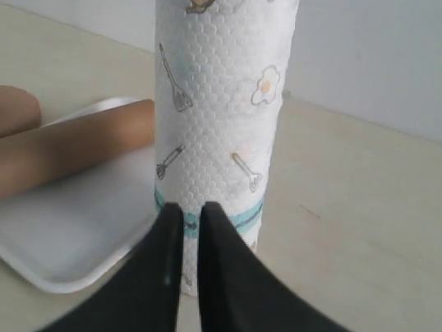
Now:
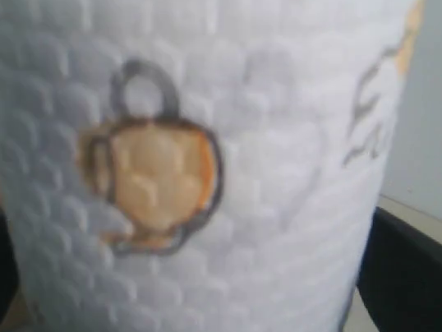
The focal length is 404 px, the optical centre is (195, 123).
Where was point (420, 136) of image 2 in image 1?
[331, 61]
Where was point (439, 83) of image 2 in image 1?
[343, 23]
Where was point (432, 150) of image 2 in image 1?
[338, 71]
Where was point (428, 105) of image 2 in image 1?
[336, 39]
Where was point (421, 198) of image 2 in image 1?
[332, 106]
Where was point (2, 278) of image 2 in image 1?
on the gripper
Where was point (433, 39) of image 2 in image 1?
out of view
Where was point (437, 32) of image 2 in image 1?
out of view
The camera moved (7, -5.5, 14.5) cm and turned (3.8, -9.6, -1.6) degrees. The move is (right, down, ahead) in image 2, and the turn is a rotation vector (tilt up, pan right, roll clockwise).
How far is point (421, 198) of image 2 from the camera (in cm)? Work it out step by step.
Same point in image 1: (332, 106)
Lens distortion: small
With the camera's turn undone = (332, 106) rotated by (-3.8, 9.6, 1.6) degrees = (413, 138)
Disparity in y = 138 - 198 = -60 px
Pixels from centre = 138 - 123 = 15 px
Depth = (focal length × move down - pixels from centre × move ahead) / disparity = (404 × (-5.5) - 15 × 14.5) / (-60) = (-2222 - 217.5) / (-60) = -2439.5 / (-60) = 40.7 cm
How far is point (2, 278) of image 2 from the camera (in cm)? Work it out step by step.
Same point in image 1: it moves with the camera, so can't triangulate
Depth ≈ 10.5 cm
